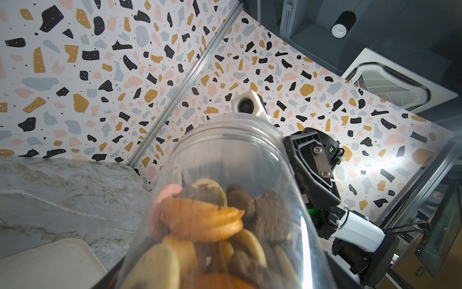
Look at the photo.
Determine the left-right offset of the beige tray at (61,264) from the fingertips. Report lengths in centimeters.
=> 31.7 cm to the left
How far to go forward till I'm level with the beige tray, in centimeters?
=> 12.0 cm
Do the fingers need to come up or go down in the wrist cam's view to aim at the beige tray?
=> down
